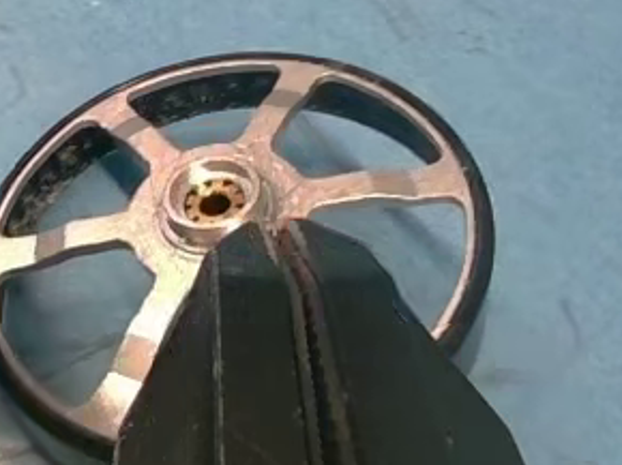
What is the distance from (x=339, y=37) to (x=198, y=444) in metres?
0.15

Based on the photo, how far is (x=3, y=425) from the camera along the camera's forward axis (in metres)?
0.14

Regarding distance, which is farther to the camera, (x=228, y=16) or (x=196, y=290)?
(x=228, y=16)

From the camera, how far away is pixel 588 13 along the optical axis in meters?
0.22

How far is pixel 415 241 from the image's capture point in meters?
0.17

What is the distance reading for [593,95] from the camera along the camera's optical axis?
0.21 metres

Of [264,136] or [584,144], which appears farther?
[584,144]

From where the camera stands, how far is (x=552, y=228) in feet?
0.60

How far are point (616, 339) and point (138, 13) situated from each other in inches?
4.80

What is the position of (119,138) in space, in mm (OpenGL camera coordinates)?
(-34, 17, -147)

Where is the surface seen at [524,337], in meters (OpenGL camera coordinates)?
(0.039, -0.019, -0.168)

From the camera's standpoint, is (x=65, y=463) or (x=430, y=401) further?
(x=65, y=463)

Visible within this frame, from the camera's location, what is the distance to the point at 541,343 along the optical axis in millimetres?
168

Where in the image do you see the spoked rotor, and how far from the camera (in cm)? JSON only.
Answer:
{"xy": [187, 226], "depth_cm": 11.8}

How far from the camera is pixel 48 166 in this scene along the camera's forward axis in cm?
14.8

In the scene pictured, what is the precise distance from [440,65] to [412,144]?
0.196ft

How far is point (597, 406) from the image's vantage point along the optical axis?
0.16 metres

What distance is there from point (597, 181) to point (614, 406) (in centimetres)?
5.1
